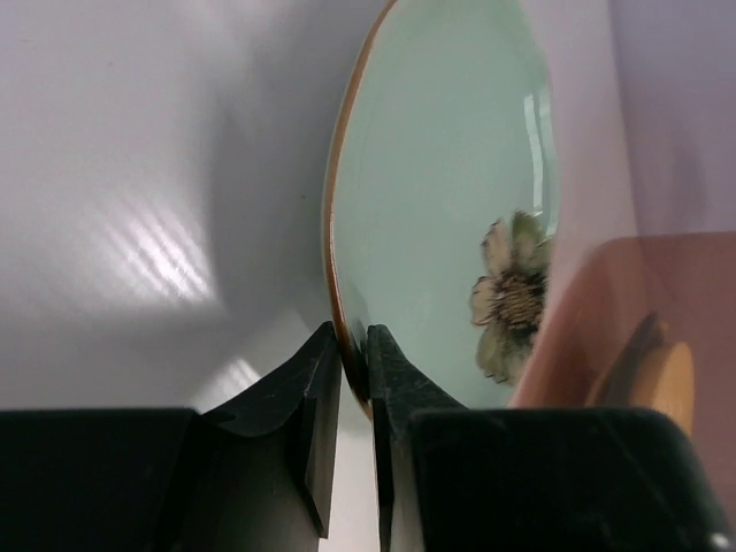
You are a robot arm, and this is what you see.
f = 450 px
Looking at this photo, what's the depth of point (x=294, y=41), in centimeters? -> Around 14.6 cm.
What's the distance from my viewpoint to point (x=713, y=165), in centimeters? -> Around 39.3 cm.
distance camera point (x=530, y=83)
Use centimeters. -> Around 24.1 cm.
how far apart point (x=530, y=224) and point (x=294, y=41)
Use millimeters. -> Around 168 mm.
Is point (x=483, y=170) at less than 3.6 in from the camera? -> No.
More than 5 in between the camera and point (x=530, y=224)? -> Yes.
